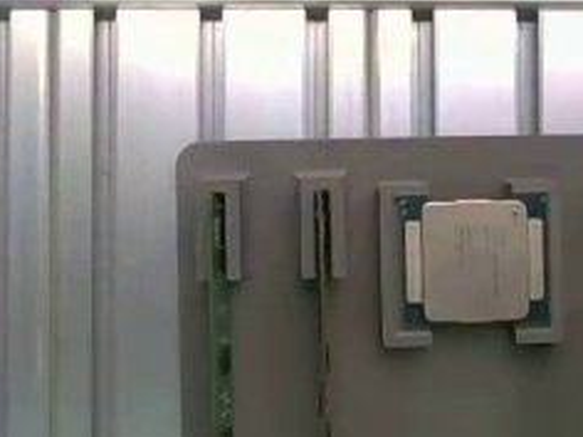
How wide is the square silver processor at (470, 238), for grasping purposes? Looks like 39 mm.
